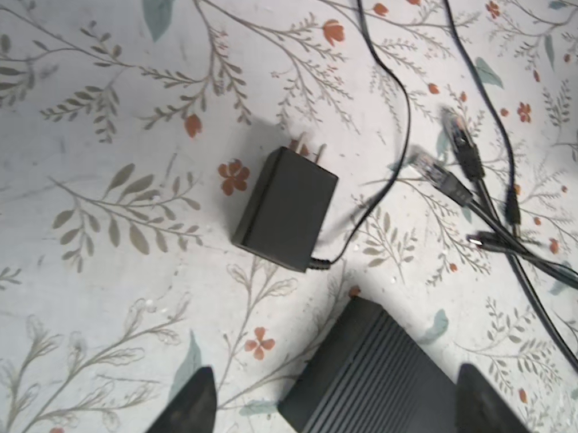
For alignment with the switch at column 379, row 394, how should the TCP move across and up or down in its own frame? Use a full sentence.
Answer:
Lining up the fingers on the switch at column 379, row 394 means moving them 2.3 cm right and 9.0 cm down.
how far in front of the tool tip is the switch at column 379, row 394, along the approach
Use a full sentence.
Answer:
The along-axis distance from the fingertips to the switch at column 379, row 394 works out to 6.1 cm.
